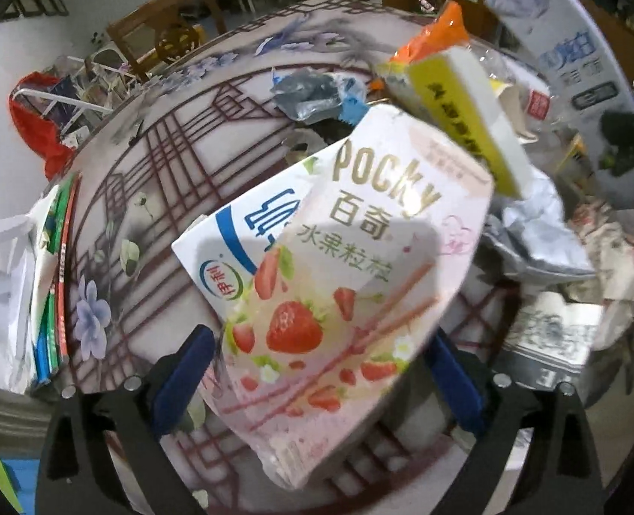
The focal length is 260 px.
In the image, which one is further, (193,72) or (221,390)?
(193,72)

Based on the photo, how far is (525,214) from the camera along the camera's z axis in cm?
9.0

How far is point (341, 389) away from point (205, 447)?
10.9cm

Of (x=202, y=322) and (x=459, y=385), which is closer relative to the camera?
(x=459, y=385)

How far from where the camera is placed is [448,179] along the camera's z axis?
0.256ft

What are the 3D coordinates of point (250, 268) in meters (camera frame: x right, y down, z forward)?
(-0.027, 0.005, 0.107)

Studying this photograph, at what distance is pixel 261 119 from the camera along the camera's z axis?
21.4 centimetres

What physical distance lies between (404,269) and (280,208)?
0.172ft

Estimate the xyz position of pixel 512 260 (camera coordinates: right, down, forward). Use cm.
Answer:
(9.1, 0.2, 9.9)

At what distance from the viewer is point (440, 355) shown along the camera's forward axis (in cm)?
9.0

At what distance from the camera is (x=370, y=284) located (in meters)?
0.085

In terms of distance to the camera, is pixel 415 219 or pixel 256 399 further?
pixel 256 399

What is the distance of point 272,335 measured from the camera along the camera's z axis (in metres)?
0.095

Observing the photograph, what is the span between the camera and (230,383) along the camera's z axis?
106 mm

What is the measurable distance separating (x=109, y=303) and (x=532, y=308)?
0.953ft

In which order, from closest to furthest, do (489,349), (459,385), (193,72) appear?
(459,385) < (489,349) < (193,72)

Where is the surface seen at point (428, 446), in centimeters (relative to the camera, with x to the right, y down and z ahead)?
(5.8, 10.0, 10.3)

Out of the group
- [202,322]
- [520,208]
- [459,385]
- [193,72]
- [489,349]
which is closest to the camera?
[459,385]

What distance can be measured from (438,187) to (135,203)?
0.255m

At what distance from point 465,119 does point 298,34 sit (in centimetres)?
37.1

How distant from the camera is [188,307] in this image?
0.158 m

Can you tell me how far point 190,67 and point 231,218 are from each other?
41.9 centimetres

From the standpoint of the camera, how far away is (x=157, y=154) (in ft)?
0.759
